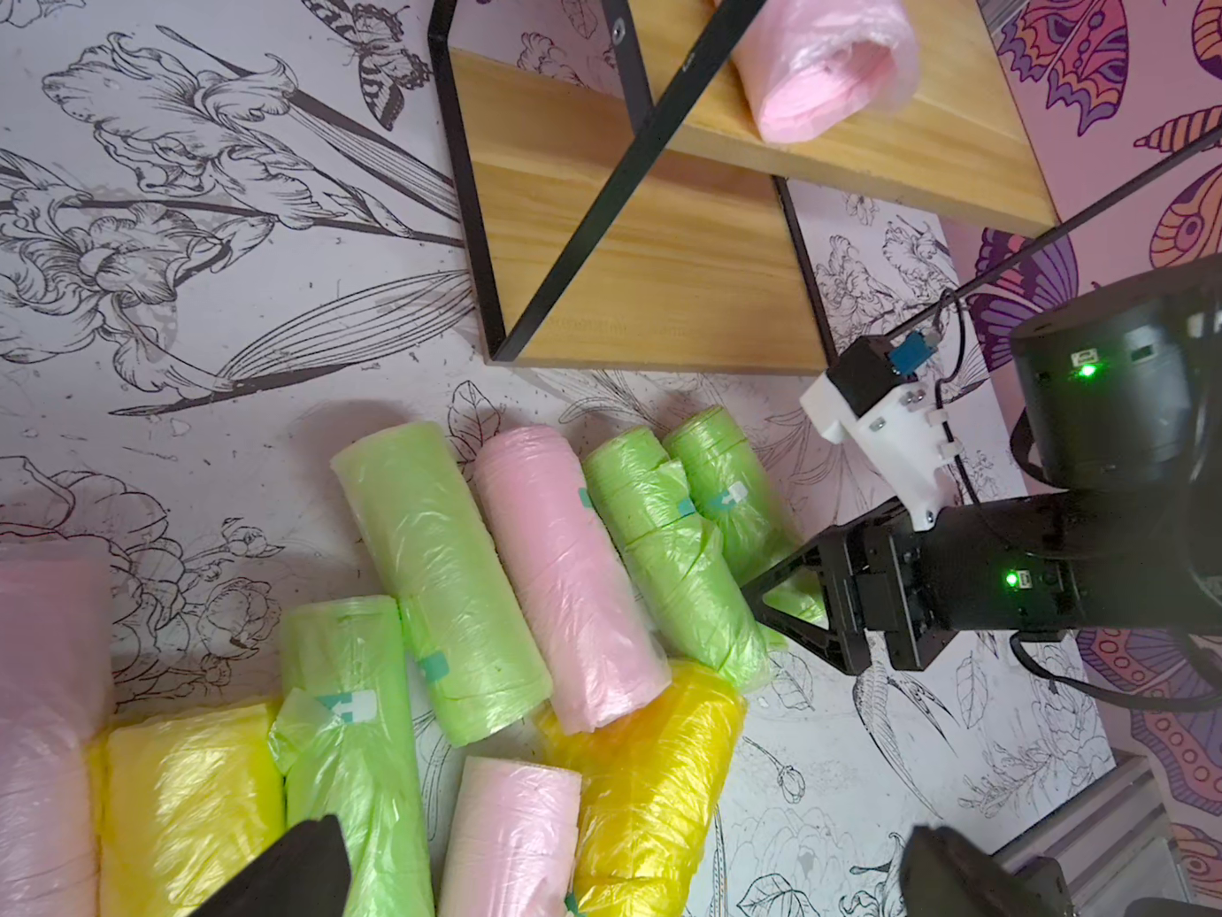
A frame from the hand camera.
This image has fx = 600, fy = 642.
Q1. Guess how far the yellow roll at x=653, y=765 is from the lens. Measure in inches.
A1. About 11.1 inches.

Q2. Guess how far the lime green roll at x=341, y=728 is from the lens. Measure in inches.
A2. About 8.5 inches.

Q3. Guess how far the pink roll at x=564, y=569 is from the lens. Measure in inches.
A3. About 11.2 inches.

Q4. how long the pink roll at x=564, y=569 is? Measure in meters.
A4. About 0.140 meters.

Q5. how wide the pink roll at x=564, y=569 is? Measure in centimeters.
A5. About 5.3 centimeters.

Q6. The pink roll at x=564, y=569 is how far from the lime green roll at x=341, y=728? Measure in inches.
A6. About 4.4 inches.

